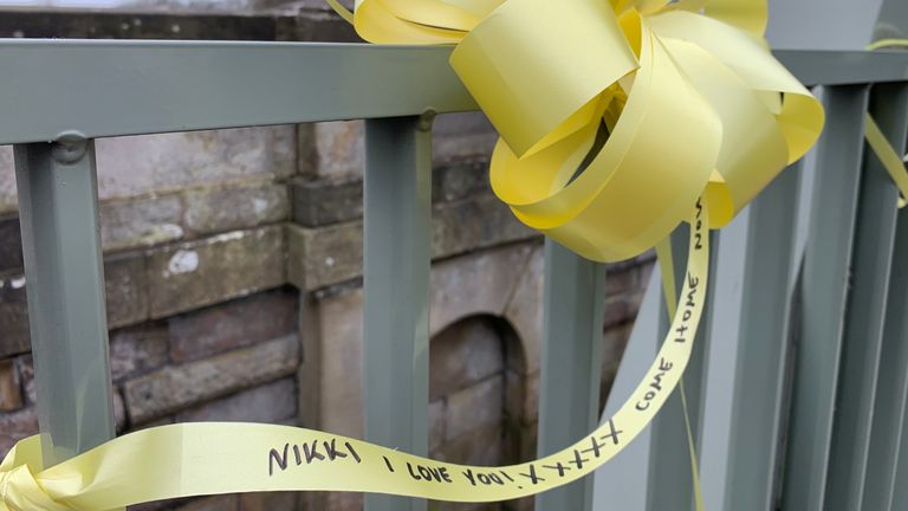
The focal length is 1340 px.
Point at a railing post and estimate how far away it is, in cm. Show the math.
Location: (65, 296)
Edges: (56, 142), (75, 454)
Apparent span = sqrt((75 - 56)^2 + (454 - 142)^2) = 313 px
Real span: about 19.0 cm
Distance from the camera = focal length * real span / apparent span = 1340 * 19.0 / 313 = 81.3 cm
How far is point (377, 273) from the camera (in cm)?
88.8
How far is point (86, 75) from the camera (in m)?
0.79
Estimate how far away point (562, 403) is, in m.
0.97
